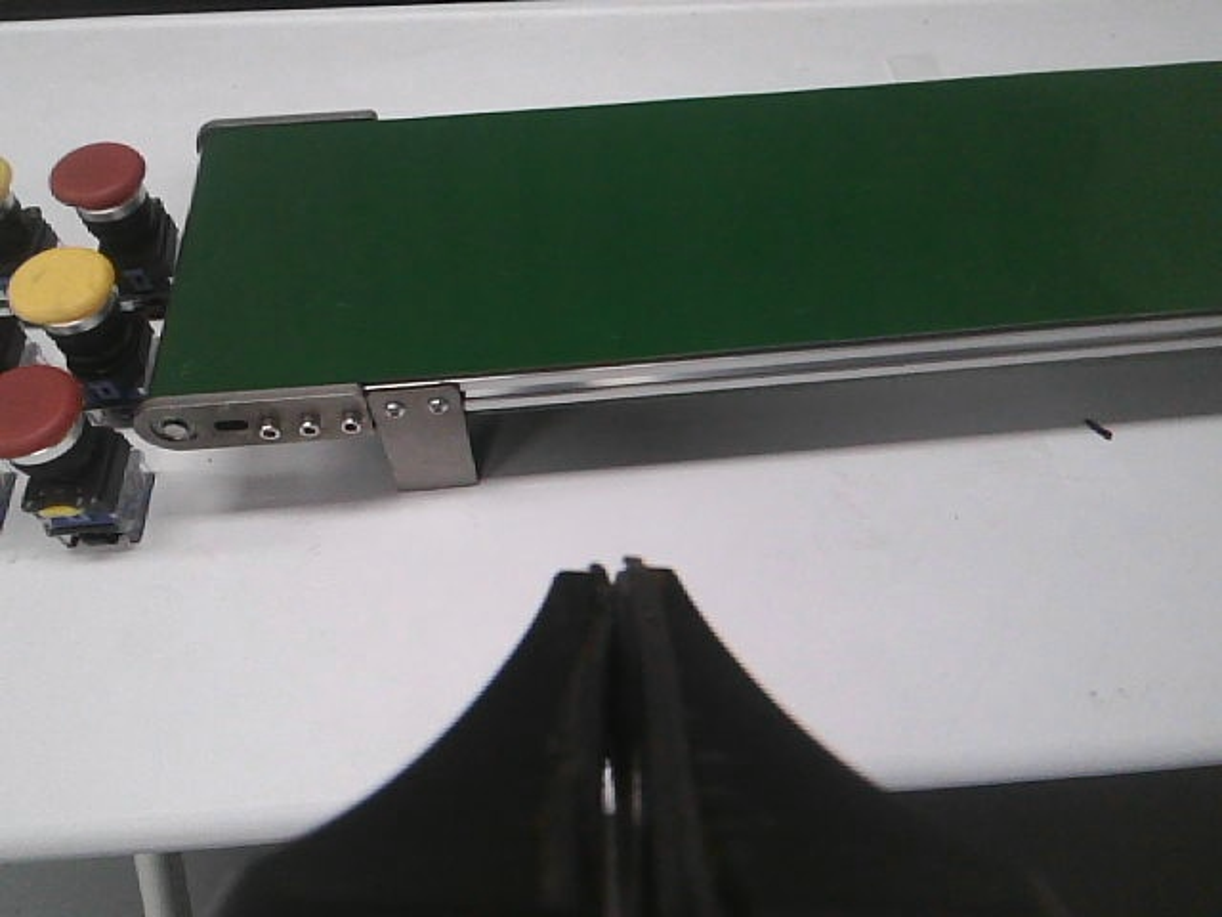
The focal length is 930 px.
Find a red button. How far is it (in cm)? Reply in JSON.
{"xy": [100, 176], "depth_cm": 39.6}
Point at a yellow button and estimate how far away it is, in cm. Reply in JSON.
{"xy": [62, 287], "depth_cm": 36.1}
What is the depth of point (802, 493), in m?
0.396
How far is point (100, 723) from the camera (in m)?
0.339
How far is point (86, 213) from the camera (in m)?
0.396
